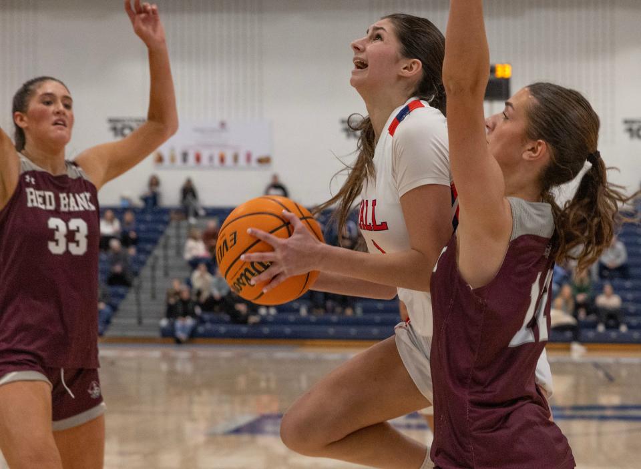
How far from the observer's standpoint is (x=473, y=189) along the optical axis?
2.02m

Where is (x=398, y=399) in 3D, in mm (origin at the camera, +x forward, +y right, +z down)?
(2863, 283, 603)

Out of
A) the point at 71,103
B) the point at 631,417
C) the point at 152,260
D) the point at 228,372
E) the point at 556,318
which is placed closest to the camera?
the point at 71,103

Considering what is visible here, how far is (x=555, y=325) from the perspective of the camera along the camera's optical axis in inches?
516

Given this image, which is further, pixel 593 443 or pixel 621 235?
pixel 621 235

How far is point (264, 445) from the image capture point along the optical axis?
5918mm

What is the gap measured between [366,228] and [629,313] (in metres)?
12.7

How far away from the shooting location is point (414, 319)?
9.34 ft

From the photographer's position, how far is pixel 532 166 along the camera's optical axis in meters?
2.28

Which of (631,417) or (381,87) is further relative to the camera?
(631,417)

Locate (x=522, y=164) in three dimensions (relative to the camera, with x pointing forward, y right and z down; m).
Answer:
(2.29, 0.59, -0.20)

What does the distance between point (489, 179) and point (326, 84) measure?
1750 cm

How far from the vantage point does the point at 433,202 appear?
8.08 feet

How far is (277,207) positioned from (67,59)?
60.8 ft

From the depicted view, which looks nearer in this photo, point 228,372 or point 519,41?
point 228,372

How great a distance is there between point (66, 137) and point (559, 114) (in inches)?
82.6

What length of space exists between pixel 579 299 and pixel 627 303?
155 centimetres

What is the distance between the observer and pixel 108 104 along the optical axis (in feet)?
64.0

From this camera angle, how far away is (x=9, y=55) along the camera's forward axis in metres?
19.6

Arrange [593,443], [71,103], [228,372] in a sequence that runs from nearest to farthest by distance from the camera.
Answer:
[71,103]
[593,443]
[228,372]

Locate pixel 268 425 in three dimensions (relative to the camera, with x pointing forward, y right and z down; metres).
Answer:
(6.68, -0.45, 1.63)

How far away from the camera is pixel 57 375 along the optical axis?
10.4 feet

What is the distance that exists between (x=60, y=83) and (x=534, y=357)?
2392 millimetres
